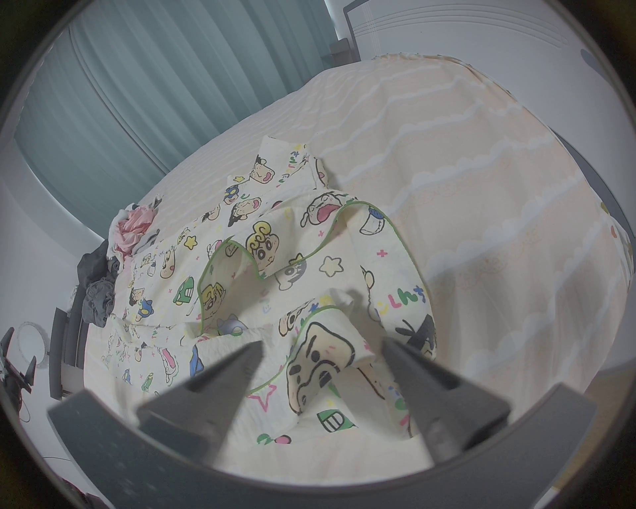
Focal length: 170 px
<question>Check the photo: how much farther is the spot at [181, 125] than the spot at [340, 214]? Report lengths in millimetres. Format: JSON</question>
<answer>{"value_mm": 722}</answer>
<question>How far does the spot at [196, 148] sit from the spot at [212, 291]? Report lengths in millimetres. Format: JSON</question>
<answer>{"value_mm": 1600}</answer>
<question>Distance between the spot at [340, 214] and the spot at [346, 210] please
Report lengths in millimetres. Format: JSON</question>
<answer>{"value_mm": 8}</answer>
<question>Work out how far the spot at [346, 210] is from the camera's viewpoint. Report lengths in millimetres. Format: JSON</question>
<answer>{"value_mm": 170}</answer>
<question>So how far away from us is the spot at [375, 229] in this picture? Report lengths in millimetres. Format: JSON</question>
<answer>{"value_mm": 143}</answer>
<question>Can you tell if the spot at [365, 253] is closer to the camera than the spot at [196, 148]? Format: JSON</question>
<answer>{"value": true}</answer>
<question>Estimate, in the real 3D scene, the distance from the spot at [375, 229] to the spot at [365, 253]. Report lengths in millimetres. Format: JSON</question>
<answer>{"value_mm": 25}</answer>
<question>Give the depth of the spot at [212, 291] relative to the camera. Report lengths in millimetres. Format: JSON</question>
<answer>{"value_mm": 132}</answer>
